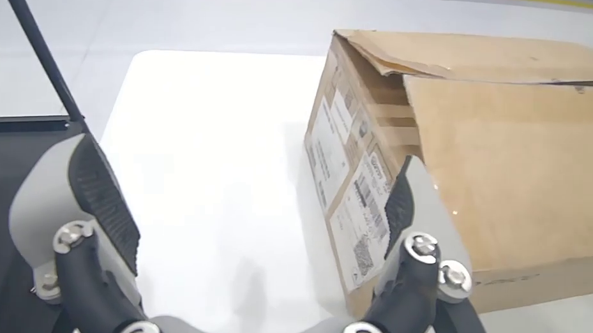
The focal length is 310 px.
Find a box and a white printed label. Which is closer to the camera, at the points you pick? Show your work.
Box: pixel (533, 146), depth ≈ 19.7 cm
White printed label: pixel (360, 230), depth ≈ 25.2 cm
Compare the depths: 19.7 < 25.2
Closer to the camera: box
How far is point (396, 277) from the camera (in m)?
0.08
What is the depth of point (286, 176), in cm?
38.5
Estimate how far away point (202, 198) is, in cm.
35.9
